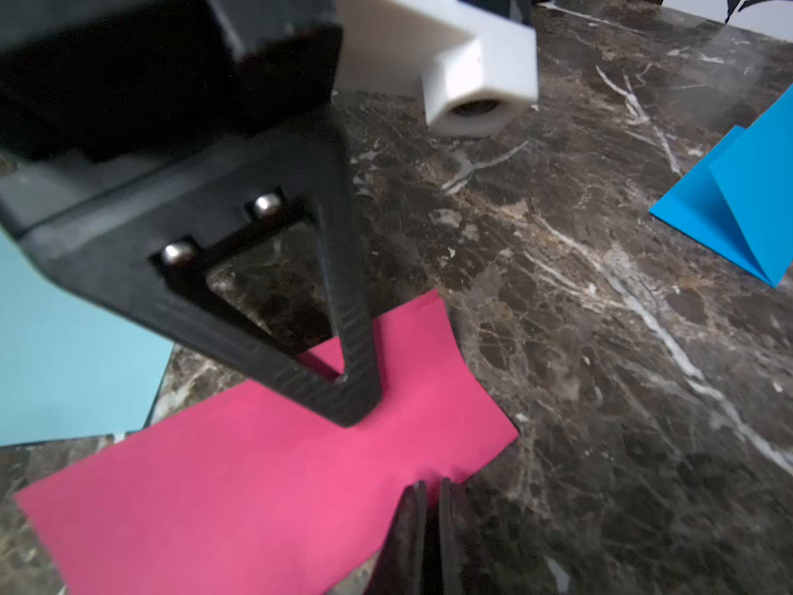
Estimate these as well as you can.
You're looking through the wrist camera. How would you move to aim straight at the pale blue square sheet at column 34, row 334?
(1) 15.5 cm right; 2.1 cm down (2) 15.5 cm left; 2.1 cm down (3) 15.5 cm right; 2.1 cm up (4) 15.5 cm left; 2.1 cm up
(4) 15.5 cm left; 2.1 cm up

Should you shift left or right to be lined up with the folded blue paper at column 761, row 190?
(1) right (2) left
(1) right

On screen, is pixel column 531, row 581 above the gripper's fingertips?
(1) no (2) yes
(1) no

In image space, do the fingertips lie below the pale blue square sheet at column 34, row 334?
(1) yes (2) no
(1) yes

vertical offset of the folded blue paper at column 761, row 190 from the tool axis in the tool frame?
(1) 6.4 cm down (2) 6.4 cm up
(2) 6.4 cm up

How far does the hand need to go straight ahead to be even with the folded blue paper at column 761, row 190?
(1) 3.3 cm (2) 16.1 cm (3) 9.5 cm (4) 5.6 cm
(3) 9.5 cm

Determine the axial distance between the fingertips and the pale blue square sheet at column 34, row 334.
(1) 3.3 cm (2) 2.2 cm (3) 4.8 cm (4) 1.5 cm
(3) 4.8 cm

